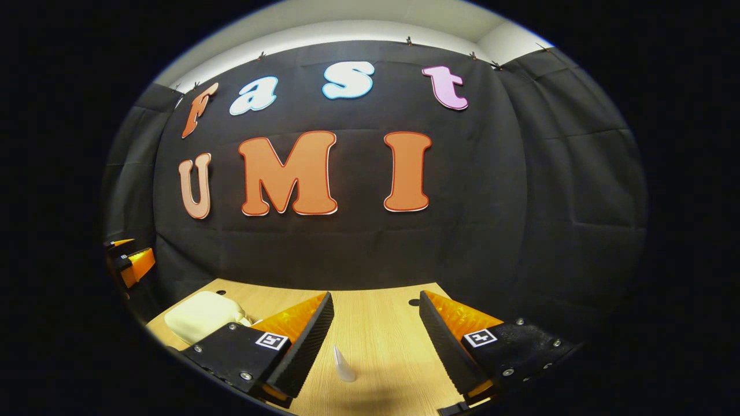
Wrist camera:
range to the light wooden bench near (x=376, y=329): 46 cm
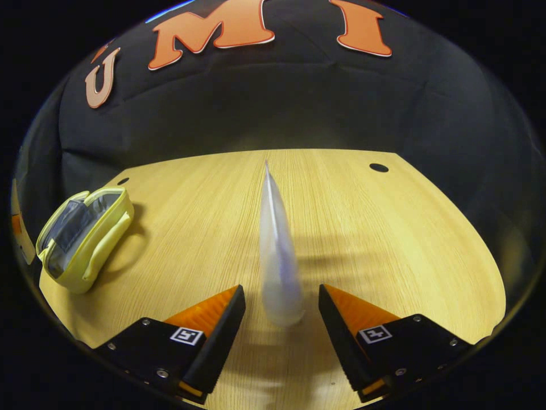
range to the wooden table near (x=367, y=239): 23 cm
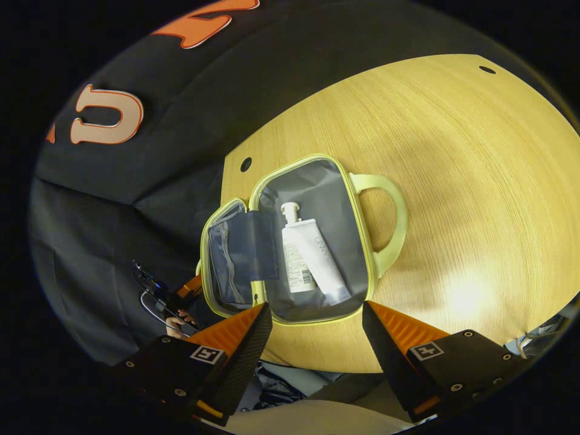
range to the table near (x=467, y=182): 20 cm
